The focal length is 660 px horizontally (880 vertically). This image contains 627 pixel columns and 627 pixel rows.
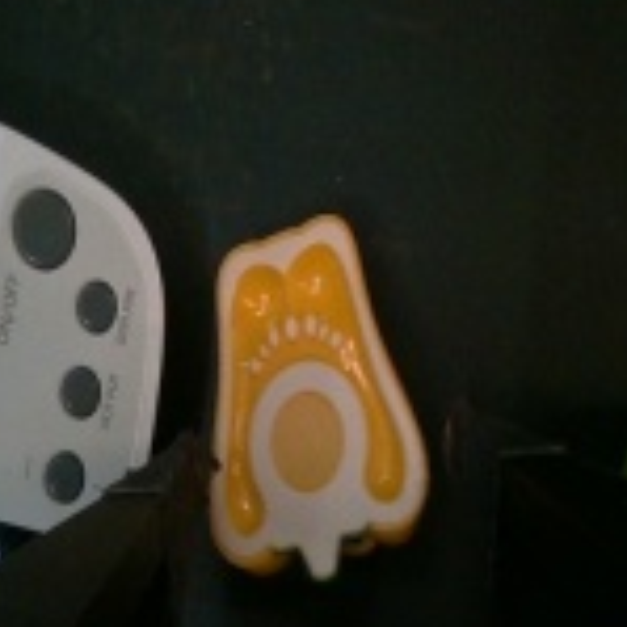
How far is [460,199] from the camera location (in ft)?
0.532

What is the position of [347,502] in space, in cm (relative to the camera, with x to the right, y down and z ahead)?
(0.7, 3.0, 13.6)

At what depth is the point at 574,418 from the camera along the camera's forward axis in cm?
15.8

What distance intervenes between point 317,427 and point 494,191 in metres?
0.064

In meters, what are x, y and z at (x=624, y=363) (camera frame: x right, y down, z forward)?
(0.075, 0.009, 0.158)

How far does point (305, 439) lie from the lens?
0.451 ft

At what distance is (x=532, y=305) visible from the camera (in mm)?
160

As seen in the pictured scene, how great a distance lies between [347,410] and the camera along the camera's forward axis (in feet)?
0.449

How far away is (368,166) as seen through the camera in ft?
0.539

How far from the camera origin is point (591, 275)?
0.522 ft

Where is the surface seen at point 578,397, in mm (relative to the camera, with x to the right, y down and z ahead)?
(64, 15, 158)

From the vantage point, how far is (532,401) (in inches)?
6.27

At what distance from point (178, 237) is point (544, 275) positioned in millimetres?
90

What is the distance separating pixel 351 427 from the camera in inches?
5.38
